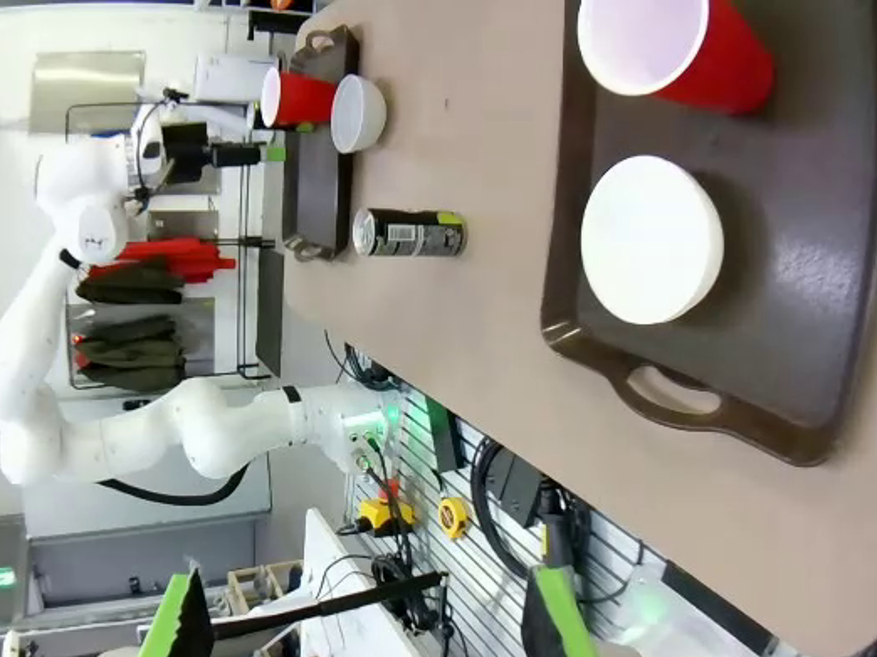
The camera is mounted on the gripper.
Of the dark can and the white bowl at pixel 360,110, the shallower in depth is the dark can.
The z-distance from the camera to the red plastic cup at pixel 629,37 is 30.5 centimetres.
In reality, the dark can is 4.7 centimetres wide.
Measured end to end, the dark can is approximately 12.5 centimetres.
